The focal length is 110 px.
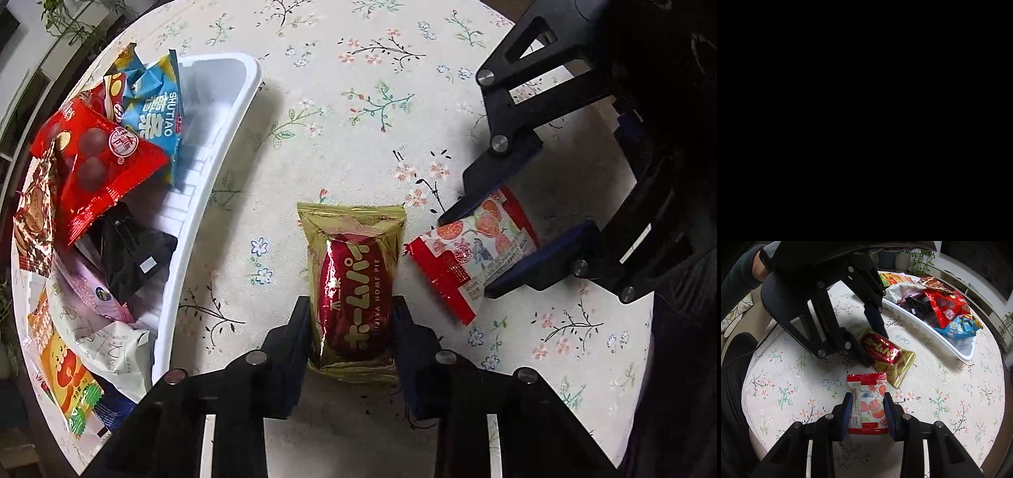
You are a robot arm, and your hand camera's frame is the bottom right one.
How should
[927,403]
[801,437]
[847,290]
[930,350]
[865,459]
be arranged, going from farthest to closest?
[847,290]
[930,350]
[927,403]
[865,459]
[801,437]

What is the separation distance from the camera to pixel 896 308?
5.75 inches

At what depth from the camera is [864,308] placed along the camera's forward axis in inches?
7.28

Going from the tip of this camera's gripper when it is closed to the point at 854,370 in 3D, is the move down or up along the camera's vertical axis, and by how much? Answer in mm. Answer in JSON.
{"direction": "up", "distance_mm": 33}

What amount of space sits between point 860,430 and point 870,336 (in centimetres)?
10.6

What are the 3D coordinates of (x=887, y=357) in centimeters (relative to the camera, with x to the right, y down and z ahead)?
(2.3, -1.1, 12.3)

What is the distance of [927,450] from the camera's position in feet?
0.284

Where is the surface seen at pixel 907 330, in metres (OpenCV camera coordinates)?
(0.063, -0.059, 0.160)

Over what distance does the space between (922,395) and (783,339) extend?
0.232 m

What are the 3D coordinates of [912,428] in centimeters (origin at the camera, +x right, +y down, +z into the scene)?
(3.0, 4.0, 6.2)

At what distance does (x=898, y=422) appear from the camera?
0.071m

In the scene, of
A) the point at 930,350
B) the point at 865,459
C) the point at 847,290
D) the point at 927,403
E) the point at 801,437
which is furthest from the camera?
the point at 847,290

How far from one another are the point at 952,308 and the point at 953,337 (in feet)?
0.156

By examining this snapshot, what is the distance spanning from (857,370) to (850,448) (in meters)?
0.090

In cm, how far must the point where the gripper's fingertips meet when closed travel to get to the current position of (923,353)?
9.7

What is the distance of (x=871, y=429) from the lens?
0.097 meters

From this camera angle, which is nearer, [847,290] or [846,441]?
[846,441]

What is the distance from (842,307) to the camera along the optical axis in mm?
191

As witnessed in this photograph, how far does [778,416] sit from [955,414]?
0.757ft

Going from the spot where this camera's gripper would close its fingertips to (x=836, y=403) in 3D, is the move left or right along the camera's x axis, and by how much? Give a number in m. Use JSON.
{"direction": "left", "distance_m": 0.035}

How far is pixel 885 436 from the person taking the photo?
0.325 ft

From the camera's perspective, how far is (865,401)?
0.348ft

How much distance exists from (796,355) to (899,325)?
16.6 cm

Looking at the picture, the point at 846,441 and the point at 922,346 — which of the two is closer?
the point at 846,441

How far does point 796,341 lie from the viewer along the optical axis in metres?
0.152

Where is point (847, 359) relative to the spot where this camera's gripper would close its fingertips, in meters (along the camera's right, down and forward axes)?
(-0.027, -0.047, 0.010)
